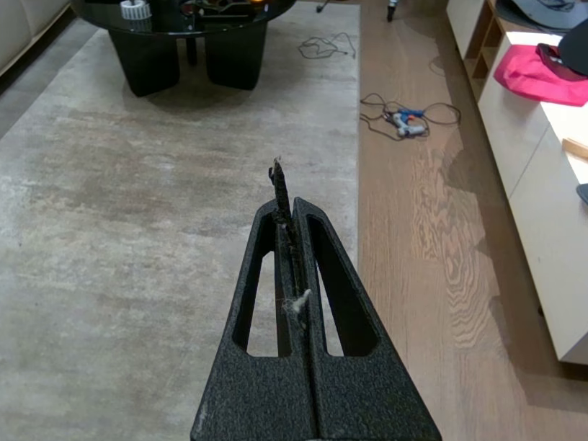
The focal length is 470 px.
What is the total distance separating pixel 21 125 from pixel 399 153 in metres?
1.514

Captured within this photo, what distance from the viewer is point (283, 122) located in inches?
77.06

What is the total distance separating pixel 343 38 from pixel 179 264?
168.1cm

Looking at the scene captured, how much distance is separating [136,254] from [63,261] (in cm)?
22.0

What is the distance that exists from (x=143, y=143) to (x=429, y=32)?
5.663ft

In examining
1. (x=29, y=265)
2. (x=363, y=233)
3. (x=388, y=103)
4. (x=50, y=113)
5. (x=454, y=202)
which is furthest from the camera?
(x=388, y=103)

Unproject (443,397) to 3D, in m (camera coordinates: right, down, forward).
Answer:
(0.367, 0.438, 1.183)

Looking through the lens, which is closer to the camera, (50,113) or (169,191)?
(169,191)

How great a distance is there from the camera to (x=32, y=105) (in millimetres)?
1927

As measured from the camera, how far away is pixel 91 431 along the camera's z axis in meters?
1.041

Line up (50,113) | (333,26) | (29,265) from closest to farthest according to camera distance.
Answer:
(29,265) → (50,113) → (333,26)

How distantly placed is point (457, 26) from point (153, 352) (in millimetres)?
2081

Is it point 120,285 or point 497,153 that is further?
point 497,153

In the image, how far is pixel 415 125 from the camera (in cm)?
200.9

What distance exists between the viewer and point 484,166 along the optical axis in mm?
1858

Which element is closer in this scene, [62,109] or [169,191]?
[169,191]

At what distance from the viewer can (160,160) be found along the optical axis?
1736 millimetres

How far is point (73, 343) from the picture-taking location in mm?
1188

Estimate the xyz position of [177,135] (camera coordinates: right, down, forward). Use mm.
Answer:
(-465, -340, 1852)

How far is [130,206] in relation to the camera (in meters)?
1.554

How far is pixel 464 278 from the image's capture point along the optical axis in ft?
4.791

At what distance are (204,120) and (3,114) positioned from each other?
83.8 cm

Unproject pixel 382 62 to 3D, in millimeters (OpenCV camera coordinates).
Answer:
(432, -779, 2396)
